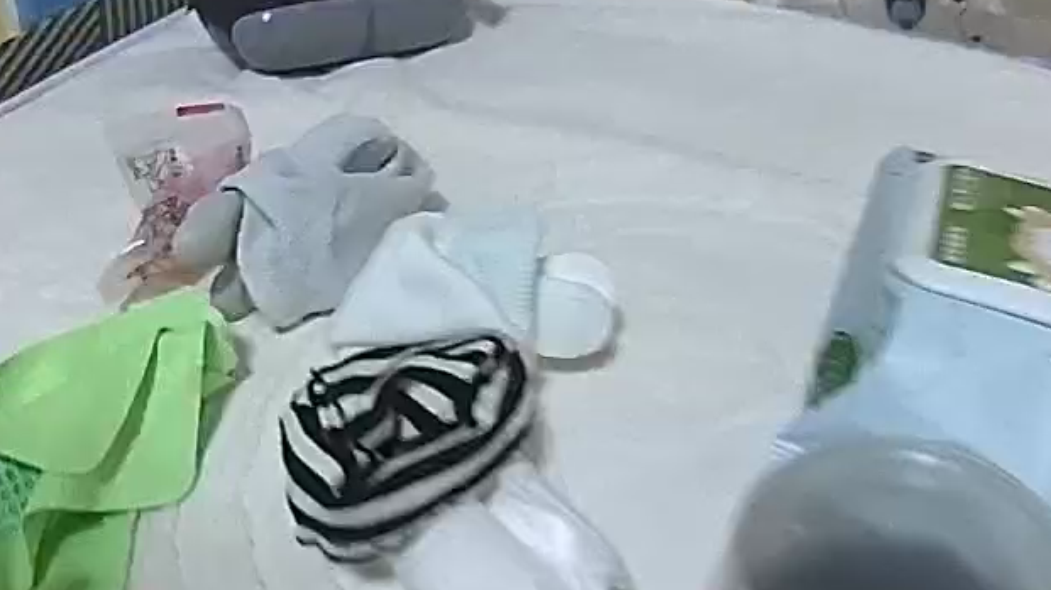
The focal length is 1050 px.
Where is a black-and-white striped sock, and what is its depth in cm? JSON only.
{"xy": [407, 423], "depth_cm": 23.5}
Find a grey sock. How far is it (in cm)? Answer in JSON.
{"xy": [305, 212], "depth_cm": 32.5}
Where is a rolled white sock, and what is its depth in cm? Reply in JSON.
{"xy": [520, 573], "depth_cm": 22.5}
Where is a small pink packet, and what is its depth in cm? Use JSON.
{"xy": [181, 163], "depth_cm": 34.4}
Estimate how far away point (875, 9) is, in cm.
66.2
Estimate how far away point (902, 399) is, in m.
0.210
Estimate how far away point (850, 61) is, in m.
0.492
